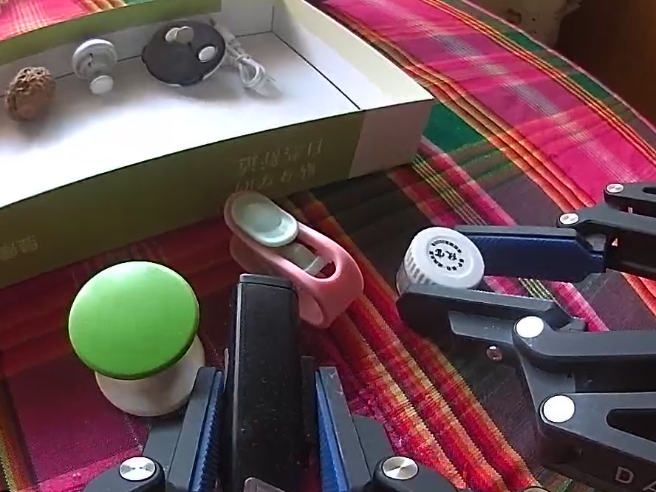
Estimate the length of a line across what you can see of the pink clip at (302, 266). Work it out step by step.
True span ≈ 4.9 cm
Endpoints: (227, 201), (348, 305)
Span in the image = √((348 - 227)² + (305 - 201)²) = 160 px
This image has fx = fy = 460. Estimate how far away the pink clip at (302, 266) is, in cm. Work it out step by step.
Distance = focal length · true span / span in the image = 460 · 4.9 / 160 = 14.1 cm
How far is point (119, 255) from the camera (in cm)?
15.6
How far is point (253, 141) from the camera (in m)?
0.146
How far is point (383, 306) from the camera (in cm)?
15.1
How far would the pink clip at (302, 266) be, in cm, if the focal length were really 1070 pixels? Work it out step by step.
Distance = focal length · true span / span in the image = 1070 · 4.9 / 160 = 32.8 cm
